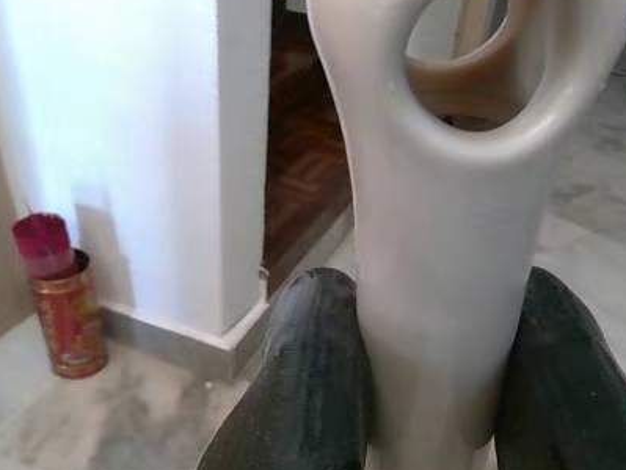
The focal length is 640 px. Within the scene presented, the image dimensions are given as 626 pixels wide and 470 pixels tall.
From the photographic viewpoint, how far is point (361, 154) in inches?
2.56

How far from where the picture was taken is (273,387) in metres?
0.066

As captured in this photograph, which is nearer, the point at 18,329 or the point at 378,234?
the point at 378,234

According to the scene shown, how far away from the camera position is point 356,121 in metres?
0.064

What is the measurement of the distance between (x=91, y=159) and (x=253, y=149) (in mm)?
259

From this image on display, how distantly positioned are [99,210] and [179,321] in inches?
9.29

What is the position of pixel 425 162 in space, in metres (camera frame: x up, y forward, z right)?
(0.007, 0.061, 0.011)

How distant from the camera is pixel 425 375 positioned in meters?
0.075

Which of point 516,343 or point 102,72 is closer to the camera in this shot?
point 516,343

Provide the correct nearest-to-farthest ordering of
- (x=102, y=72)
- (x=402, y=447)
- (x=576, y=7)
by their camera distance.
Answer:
1. (x=576, y=7)
2. (x=402, y=447)
3. (x=102, y=72)

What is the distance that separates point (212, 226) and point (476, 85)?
0.968m

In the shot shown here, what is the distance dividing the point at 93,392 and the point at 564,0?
3.924 feet

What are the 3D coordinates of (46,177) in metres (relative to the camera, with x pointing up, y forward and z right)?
(0.095, 1.130, -0.448)

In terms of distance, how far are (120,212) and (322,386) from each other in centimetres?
108.0

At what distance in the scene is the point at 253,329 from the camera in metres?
1.194

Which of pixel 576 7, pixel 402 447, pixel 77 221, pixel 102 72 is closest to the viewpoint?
pixel 576 7

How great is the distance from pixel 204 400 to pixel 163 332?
14.5cm

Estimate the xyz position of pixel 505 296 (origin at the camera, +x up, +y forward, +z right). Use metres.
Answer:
(-0.007, 0.070, 0.022)

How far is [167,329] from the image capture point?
3.849 ft

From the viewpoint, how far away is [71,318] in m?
1.095

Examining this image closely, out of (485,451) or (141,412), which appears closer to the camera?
(485,451)

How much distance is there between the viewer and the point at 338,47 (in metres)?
0.061

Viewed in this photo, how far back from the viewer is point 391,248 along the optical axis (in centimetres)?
6.9
